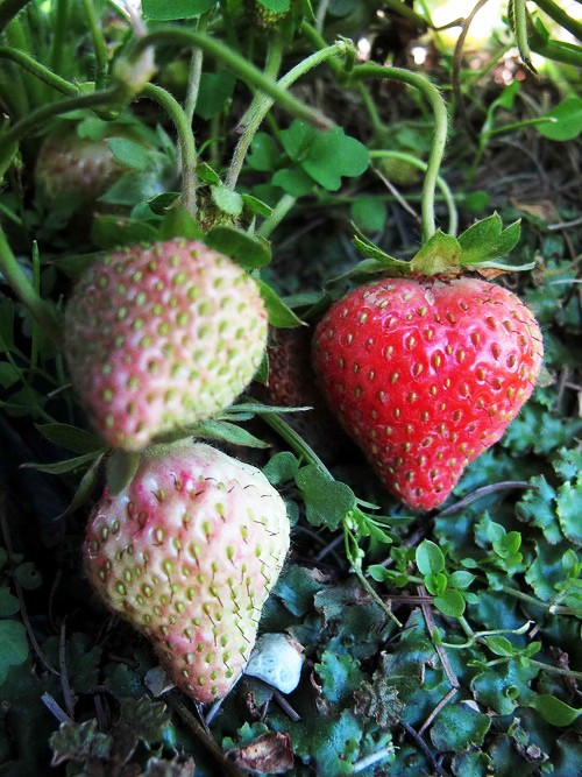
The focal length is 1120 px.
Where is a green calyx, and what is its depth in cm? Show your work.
Pixel: (449, 253)
Edges: (342, 276), (517, 241)
Apparent size = √((517 − 342)² + (276 − 241)²) = 178 px
Actual size ≈ 2.6 cm
Depth = focal length × actual size / apparent size = 1120 × 2.6 / 178 = 16.4 cm
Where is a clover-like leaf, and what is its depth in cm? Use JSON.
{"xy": [324, 496], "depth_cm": 15.6}
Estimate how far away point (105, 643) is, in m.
0.158
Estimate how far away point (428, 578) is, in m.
0.160
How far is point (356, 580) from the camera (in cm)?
16.4
